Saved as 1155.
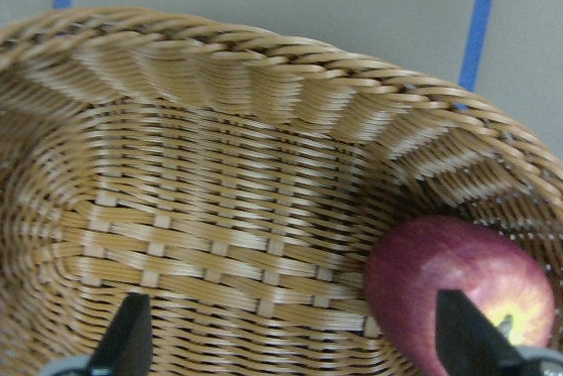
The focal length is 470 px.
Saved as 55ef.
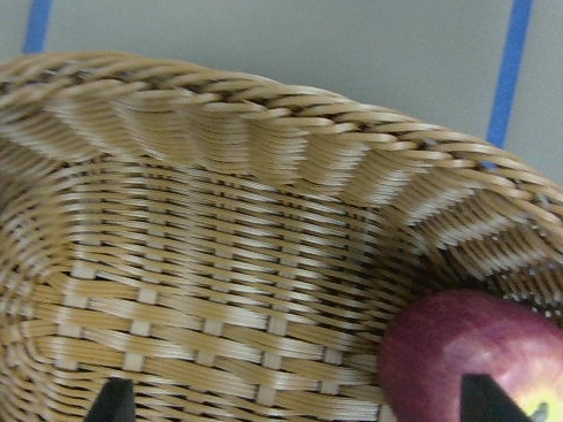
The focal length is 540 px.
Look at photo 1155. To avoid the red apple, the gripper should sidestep left.
